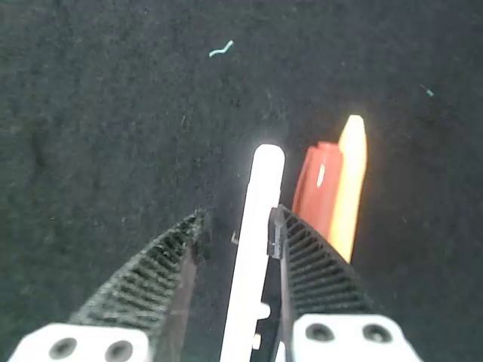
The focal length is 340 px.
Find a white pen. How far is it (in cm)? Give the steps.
Pixel: (255, 219)
Opposite edges: (237, 251), (268, 256)
Size in the image = √((268 − 237)² + (256 − 251)²) = 31 px
True size ≈ 1.2 cm
Distance = focal length × true size / size in the image = 340 × 1.2 / 31 = 13.2 cm
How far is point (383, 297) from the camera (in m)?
0.15
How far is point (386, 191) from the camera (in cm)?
13.8
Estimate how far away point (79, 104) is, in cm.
12.6
